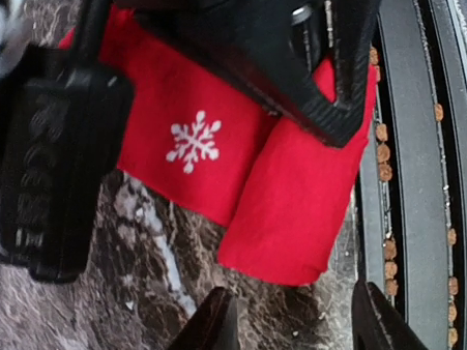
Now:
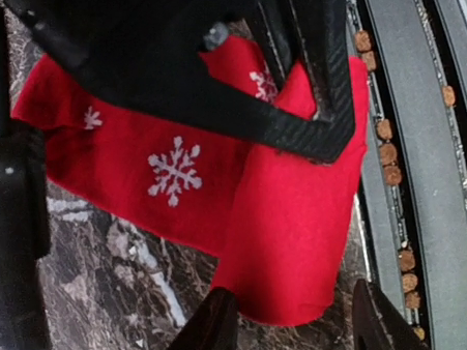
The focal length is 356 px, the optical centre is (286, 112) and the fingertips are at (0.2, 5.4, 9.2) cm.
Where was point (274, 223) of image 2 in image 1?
[291, 189]
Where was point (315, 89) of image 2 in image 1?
[338, 82]
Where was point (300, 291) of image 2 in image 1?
[307, 252]
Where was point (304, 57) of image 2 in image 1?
[335, 54]
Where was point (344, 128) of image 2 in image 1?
[355, 120]
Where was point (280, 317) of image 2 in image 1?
[283, 275]
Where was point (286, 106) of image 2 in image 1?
[321, 88]
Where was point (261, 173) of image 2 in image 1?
[285, 144]
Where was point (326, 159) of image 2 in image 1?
[337, 143]
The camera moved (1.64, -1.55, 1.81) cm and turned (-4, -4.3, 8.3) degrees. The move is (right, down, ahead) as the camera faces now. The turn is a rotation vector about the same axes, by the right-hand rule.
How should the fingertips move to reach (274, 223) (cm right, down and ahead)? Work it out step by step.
Match in image 1: (291, 189)
Lens distortion: small
Without the rotation = (291, 189) rotated by (4, 4.3, -8.3) degrees = (327, 160)
Shift in y = 160 - 223 = -63 px
Pixels from centre = 160 - 112 = 48 px
Depth = (focal length · move down - pixels from centre · move ahead) / shift = (356 · (-1.55) - 48 · 1.81) / (-63) = (-551.8 - 86.88) / (-63) = -638.68 / (-63) = 10.1 cm
Right of the camera ≈ -0.4 cm
Down from the camera ≈ 3.3 cm
From the fingertips = (right, down, depth) - fingertips = (-0.4, 3.3, 10.1) - (0.2, 5.4, 9.2) = (-0.6, -2.1, 0.9) cm
Would closing now pinch that exact spot? no
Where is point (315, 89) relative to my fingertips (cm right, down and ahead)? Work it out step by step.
Match in image 1: (338, 82)
Lens distortion: small
Without the rotation = (338, 82) rotated by (4, 4.3, -8.3) degrees = (359, 47)
Shift in x = 359 - 315 = 44 px
Pixels from centre = 359 - 286 = 73 px
Depth = (focal length · move right - pixels from centre · move ahead) / shift = (356 · 1.64 - 73 · 1.81) / 44 = (583.84 - 132.13) / 44 = 451.71 / 44 = 10.3 cm
Right of the camera = (x - centre x) · depth / focal length = (315 - 286) · 10.3 / 356 = 0.8 cm
Down from the camera = (y - centre y) · depth / focal length = (89 - 112) · 10.3 / 356 = -0.7 cm
From the fingertips = (right, down, depth) - fingertips = (0.8, -0.7, 10.3) - (0.2, 5.4, 9.2) = (0.6, -6.1, 1.1) cm
Would closing now pinch that exact spot? no
